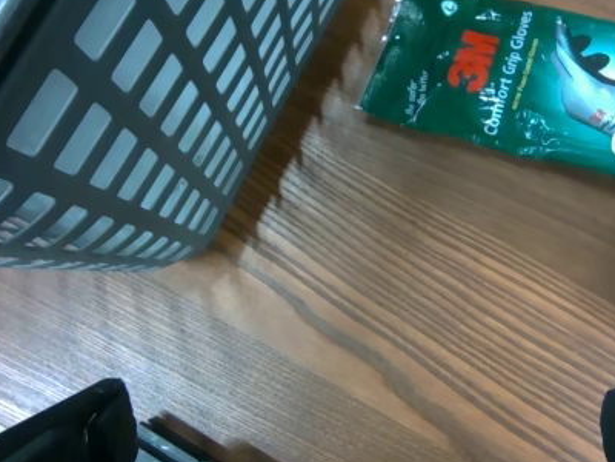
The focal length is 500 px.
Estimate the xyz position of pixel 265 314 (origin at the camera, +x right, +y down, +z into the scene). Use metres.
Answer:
(-0.030, 0.063, 0.381)

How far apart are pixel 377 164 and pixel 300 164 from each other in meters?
0.061

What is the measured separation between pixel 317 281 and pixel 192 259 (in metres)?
0.098

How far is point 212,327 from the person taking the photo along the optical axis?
0.386 metres

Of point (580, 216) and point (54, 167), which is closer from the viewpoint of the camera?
point (54, 167)

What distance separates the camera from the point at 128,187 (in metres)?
0.234

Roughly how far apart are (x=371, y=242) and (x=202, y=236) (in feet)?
0.402

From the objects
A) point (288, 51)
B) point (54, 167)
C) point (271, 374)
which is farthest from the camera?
point (271, 374)

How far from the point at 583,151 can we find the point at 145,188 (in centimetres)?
29.1

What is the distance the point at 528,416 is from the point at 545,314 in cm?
7.3

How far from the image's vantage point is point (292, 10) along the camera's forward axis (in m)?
0.305

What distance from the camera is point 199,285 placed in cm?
39.5

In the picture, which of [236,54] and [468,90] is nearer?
[236,54]

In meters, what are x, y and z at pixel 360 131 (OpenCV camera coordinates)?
(0.044, -0.080, 0.400)

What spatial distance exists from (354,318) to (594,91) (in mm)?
248

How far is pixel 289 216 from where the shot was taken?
0.394 meters

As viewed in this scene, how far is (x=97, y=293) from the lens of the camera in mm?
407

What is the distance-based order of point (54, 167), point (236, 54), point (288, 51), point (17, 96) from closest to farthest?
point (17, 96), point (54, 167), point (236, 54), point (288, 51)

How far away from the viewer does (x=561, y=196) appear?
1.185 feet

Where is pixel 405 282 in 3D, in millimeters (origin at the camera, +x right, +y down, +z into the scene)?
(74, 39, 368)

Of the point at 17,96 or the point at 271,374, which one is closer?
the point at 17,96

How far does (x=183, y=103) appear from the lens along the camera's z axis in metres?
0.240

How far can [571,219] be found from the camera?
0.356 m
